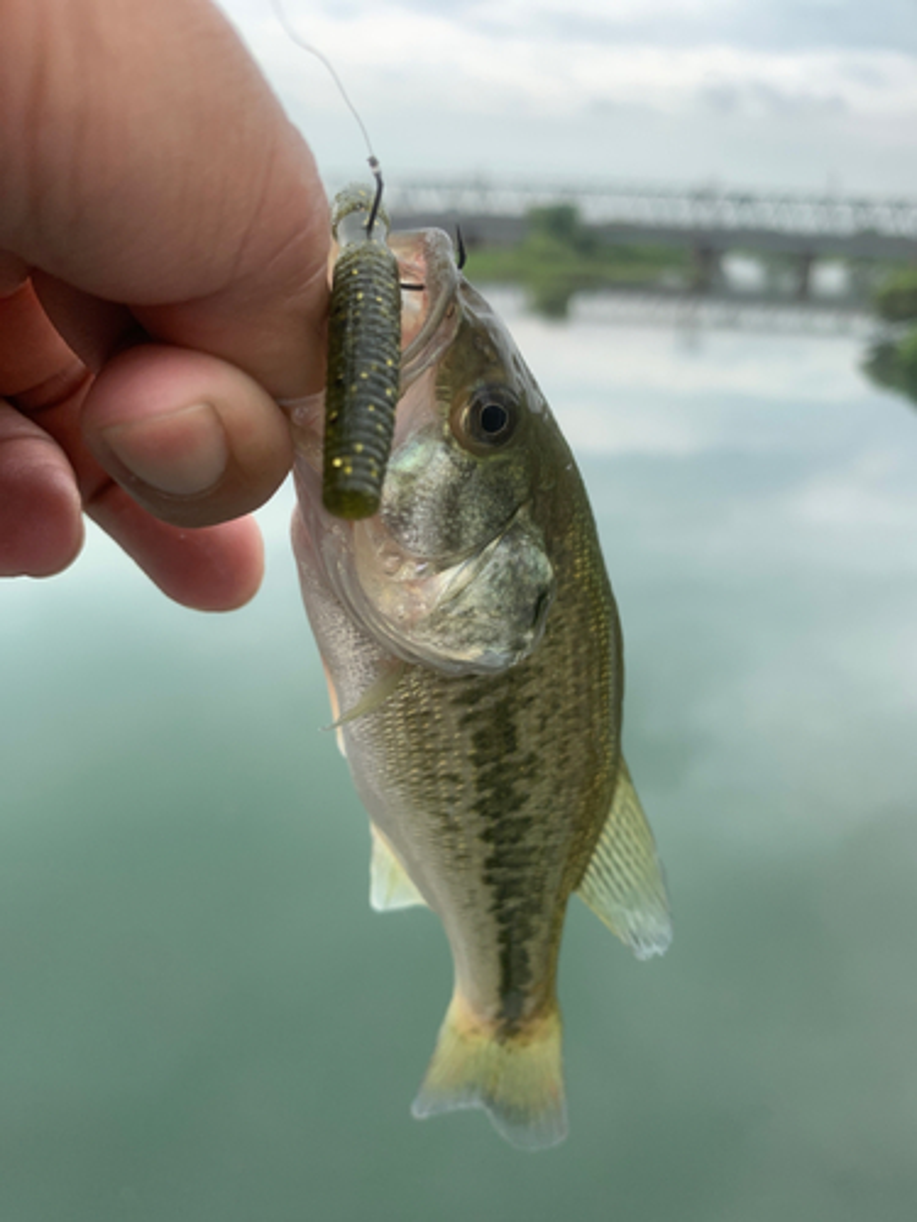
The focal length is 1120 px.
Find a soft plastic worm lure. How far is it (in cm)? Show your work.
Pixel: (360, 355)
Opposite edges: (355, 516), (365, 189)
Apparent size = sqrt((365 - 355)^2 + (516 - 189)^2) = 327 px
Actual size: about 3.6 cm
Distance = focal length * actual size / apparent size = 1120 * 3.6 / 327 = 12.3 cm
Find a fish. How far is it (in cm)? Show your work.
Pixel: (482, 692)
Opposite edges: (424, 230), (541, 1147)
Apparent size = sqrt((541 - 424)^2 + (1147 - 230)^2) = 924 px
Actual size: about 14.5 cm
Distance = focal length * actual size / apparent size = 1120 * 14.5 / 924 = 17.6 cm
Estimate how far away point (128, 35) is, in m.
0.114
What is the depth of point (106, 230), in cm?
12.3
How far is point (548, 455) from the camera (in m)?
0.164
